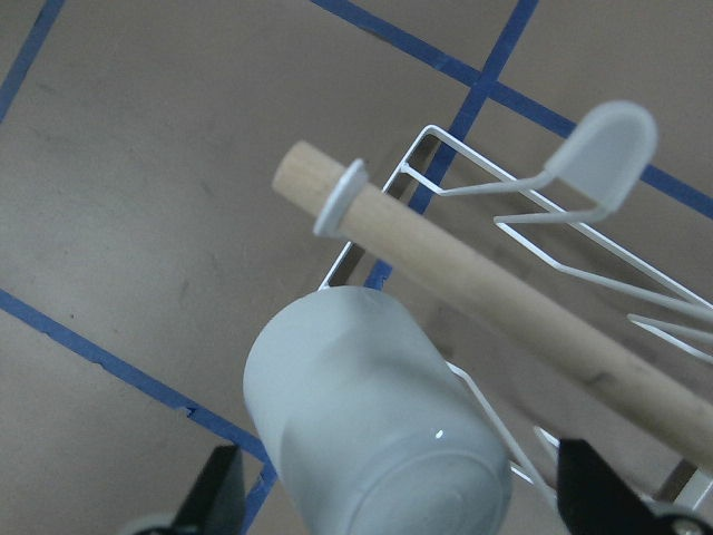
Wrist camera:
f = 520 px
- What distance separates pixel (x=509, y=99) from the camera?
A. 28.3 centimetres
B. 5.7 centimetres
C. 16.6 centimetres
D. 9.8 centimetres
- A
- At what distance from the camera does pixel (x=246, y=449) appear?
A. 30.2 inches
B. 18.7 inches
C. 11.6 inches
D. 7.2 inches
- C
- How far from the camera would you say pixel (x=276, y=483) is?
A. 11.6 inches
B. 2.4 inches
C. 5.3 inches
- A
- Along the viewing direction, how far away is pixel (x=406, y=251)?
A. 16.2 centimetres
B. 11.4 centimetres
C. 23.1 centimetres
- B
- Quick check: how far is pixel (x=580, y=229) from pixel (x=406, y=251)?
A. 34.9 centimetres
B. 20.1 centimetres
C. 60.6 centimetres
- B
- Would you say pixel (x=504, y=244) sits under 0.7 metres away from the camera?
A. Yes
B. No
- A
